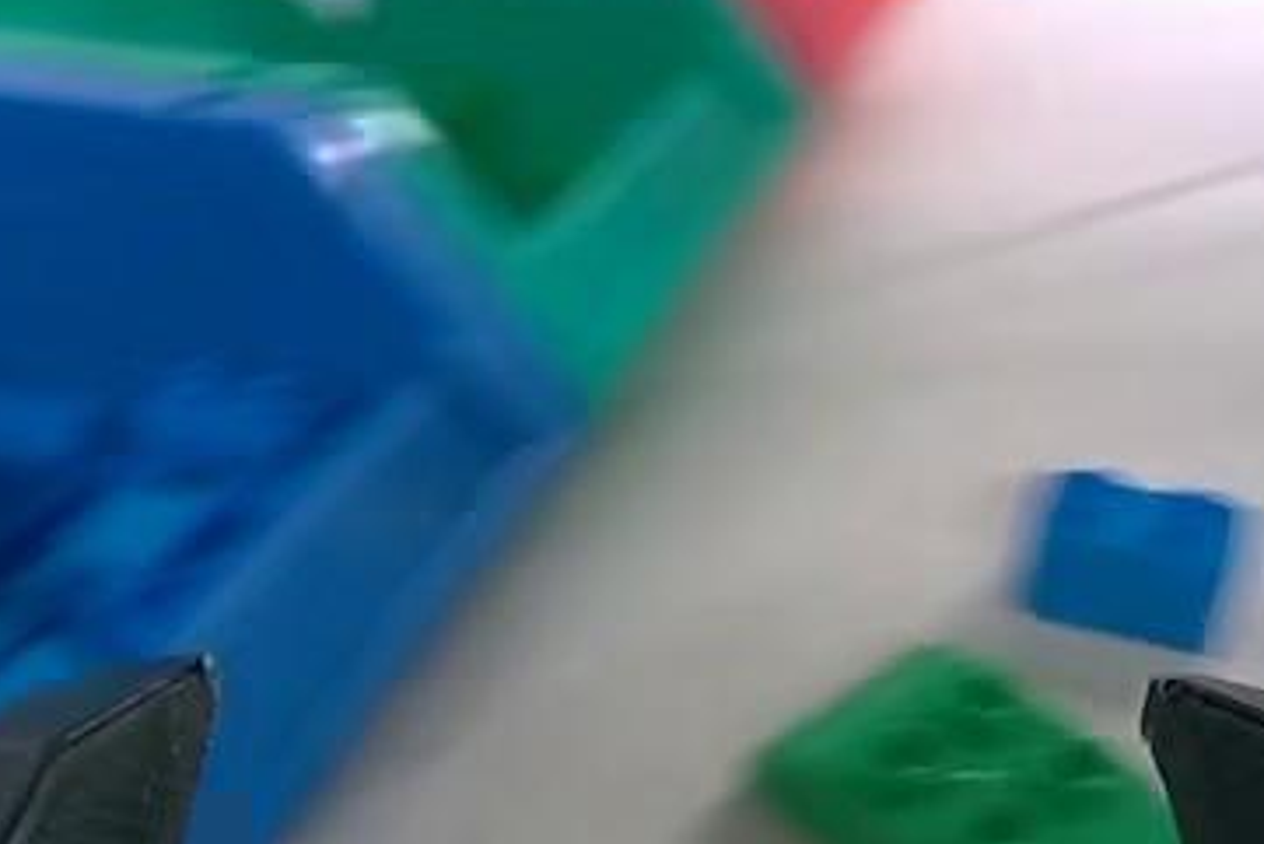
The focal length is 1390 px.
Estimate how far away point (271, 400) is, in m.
0.236
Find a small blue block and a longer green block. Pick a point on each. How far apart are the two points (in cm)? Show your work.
Small blue block: pixel (1129, 562), depth ≈ 21.3 cm
Longer green block: pixel (593, 211), depth ≈ 23.8 cm
Difference in the image plane ≈ 10.3 cm
Depth difference = 23.8 - 21.3 = 2.5 cm
Total distance = sqrt(difference in the image plane^2 + depth difference^2) = sqrt(10.3^2 + 2.5^2) = 10.6 cm
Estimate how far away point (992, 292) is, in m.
0.299
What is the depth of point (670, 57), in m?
0.300
